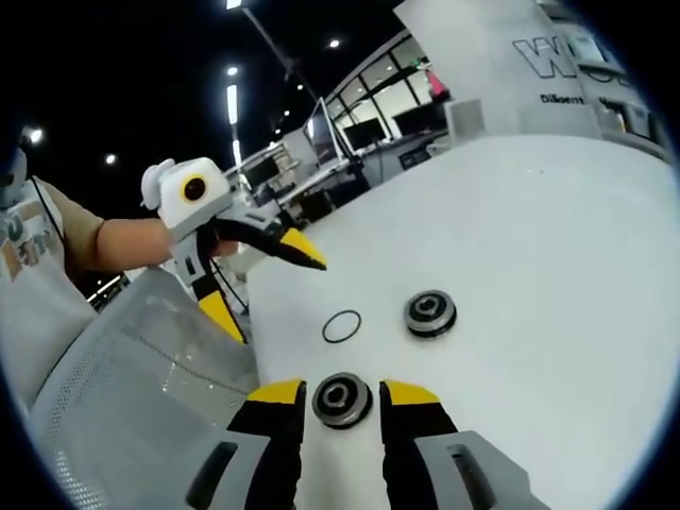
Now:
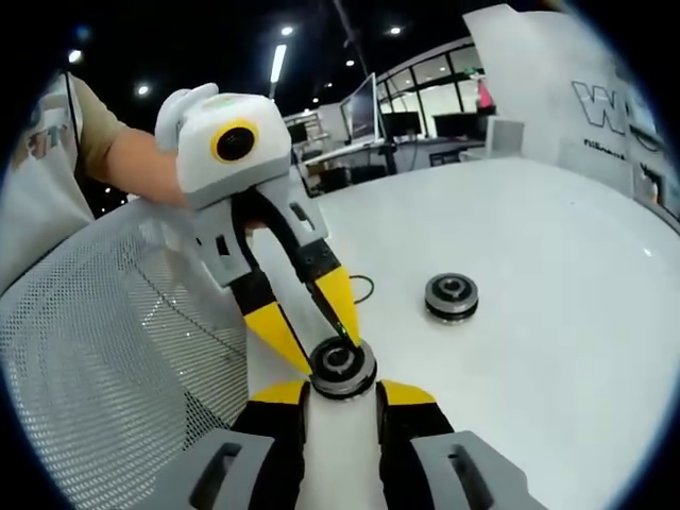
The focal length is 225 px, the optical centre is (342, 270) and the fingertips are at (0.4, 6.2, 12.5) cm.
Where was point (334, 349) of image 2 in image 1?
[331, 387]
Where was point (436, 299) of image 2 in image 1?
[415, 322]
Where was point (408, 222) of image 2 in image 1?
[384, 242]
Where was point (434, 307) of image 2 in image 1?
[414, 329]
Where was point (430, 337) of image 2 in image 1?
[418, 354]
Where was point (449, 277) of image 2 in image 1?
[424, 297]
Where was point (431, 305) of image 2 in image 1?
[412, 328]
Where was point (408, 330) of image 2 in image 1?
[396, 354]
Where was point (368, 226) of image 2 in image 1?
[348, 256]
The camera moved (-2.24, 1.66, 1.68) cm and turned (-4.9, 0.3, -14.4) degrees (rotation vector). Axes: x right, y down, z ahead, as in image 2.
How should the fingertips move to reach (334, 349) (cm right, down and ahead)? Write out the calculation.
Same point in image 1: (331, 387)
Lens distortion: too large to triangulate
Depth ≈ 13.3 cm
Right of the camera = (x - centre x) · depth / focal length = (334 - 342) · 13.3 / 225 = -0.5 cm
Down from the camera = (y - centre y) · depth / focal length = (349 - 270) · 13.3 / 225 = 4.7 cm
Offset = (right, down, depth) - fingertips = (-0.5, 4.7, 13.3) - (0.4, 6.2, 12.5) = (-0.9, -1.5, 0.8) cm
Would closing now pinch that exact spot? maybe
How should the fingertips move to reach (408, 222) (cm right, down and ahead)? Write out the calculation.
Same point in image 1: (384, 242)
Lens distortion: too large to triangulate
Depth ≈ 31.4 cm
Right of the camera ≈ 9.7 cm
Down from the camera ≈ -7.0 cm
Offset = (right, down, depth) - fingertips = (9.7, -7.0, 31.4) - (0.4, 6.2, 12.5) = (9.3, -13.2, 18.9) cm
Would closing now pinch that exact spot? no
